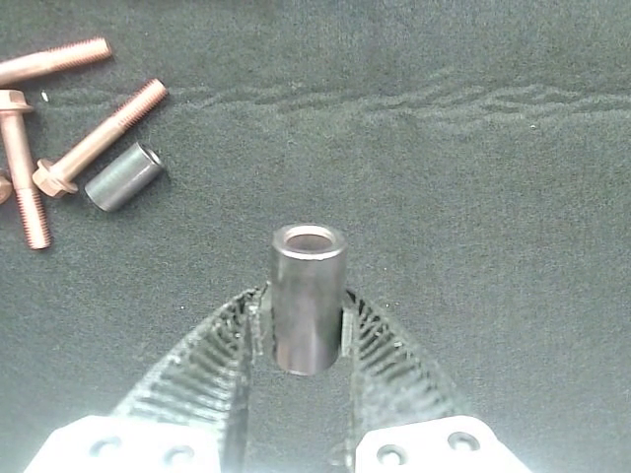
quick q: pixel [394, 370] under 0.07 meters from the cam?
no
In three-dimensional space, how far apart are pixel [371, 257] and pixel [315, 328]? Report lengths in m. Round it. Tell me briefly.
Somewhere around 0.13 meters.
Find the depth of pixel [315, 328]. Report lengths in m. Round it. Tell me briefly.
Estimated at 0.12 meters.
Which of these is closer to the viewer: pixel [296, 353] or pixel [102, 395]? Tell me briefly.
Pixel [296, 353].
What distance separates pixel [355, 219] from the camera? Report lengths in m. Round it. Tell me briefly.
Close to 0.24 meters.
